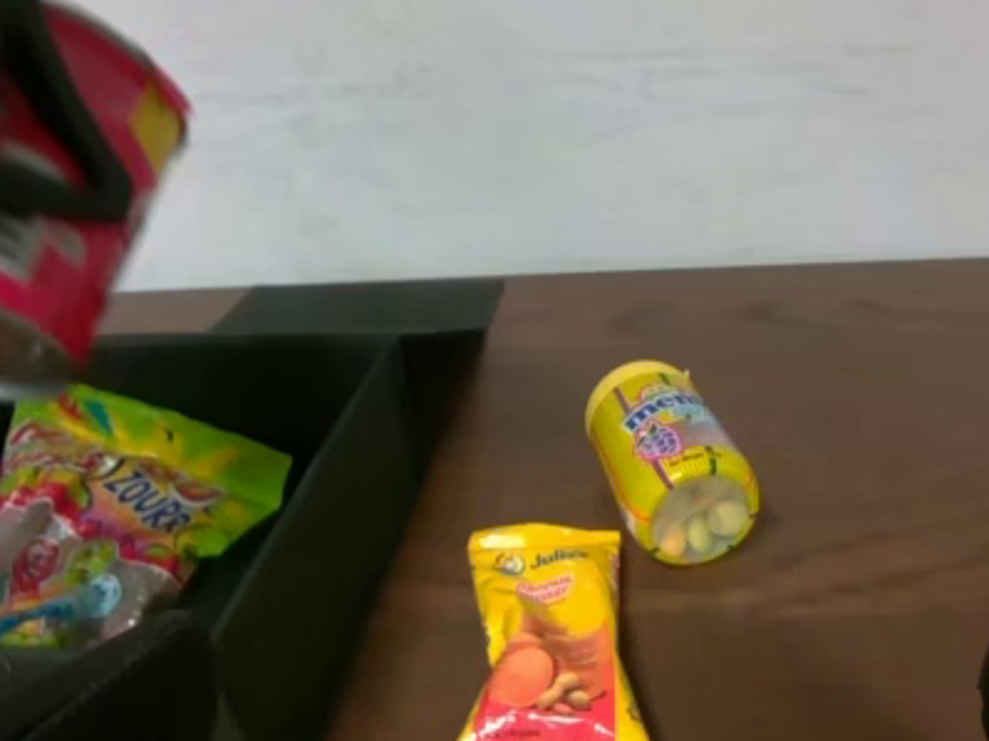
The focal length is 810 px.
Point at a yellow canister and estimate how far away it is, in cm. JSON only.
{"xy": [680, 472], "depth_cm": 31.1}
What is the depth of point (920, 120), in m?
0.551
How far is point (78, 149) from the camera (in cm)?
20.9
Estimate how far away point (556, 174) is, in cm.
58.2
